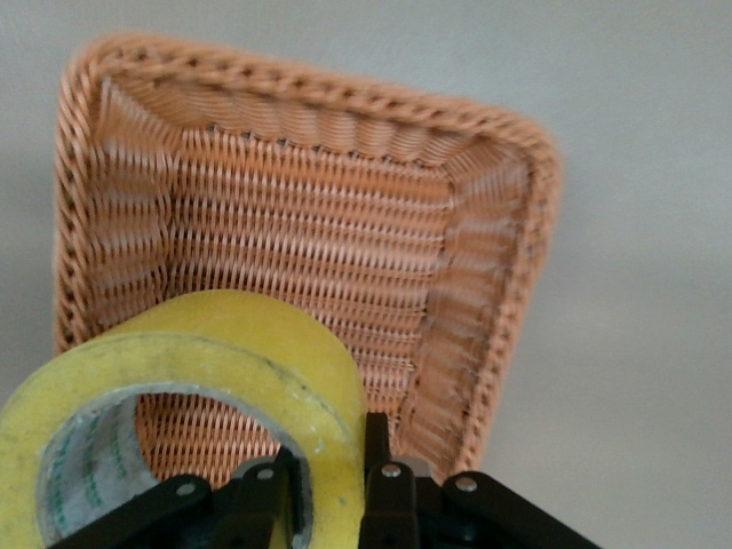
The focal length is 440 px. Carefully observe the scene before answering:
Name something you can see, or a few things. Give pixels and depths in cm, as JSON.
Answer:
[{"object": "basket", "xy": [310, 103], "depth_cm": 22.1}, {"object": "tape", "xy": [201, 384], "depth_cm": 11.3}]

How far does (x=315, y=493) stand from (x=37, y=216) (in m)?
0.248

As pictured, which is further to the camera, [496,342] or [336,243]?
[336,243]

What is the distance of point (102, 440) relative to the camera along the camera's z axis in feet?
0.481

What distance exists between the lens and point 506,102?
27.1 cm

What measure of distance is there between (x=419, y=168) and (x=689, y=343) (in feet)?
0.813

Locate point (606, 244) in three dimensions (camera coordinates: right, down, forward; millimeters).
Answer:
(164, -22, 303)

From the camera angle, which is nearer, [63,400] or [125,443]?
[63,400]

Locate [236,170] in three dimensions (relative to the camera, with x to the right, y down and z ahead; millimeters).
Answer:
(-79, -63, 263)

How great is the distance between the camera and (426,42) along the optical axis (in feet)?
0.845

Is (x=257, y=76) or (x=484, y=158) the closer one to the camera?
(x=257, y=76)

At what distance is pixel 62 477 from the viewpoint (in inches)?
4.96

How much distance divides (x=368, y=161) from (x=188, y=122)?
0.345 feet

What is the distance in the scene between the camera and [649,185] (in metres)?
0.295

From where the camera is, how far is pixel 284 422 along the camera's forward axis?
0.117m

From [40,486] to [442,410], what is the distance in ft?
0.710

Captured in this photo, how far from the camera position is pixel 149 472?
17.8cm

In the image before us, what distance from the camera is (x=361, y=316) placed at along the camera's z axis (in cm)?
29.5
